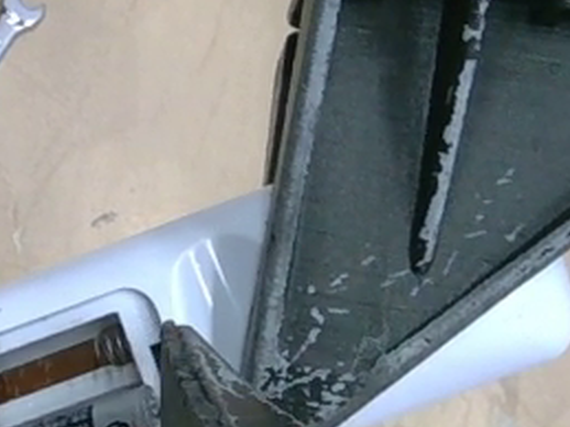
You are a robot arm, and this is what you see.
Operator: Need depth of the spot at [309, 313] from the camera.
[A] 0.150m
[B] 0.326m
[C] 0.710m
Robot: [A] 0.150m
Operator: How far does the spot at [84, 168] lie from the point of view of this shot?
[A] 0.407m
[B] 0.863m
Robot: [A] 0.407m
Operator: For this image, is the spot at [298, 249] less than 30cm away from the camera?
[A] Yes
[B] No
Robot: [A] Yes
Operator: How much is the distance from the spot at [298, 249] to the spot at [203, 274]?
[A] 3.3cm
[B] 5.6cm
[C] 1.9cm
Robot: [C] 1.9cm
